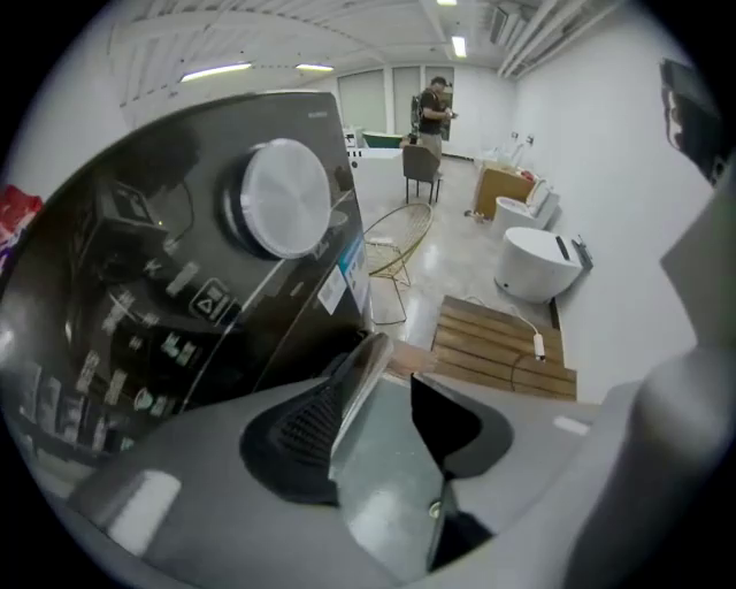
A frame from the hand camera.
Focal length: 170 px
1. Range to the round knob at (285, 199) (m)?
About 0.069 metres.
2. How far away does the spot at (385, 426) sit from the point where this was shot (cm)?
About 60.0 centimetres.
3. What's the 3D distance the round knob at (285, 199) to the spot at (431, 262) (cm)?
About 157.2 centimetres.
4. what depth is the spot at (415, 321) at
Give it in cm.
About 118.5 centimetres.
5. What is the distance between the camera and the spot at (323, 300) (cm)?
About 14.8 centimetres.
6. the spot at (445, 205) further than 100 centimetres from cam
Yes.
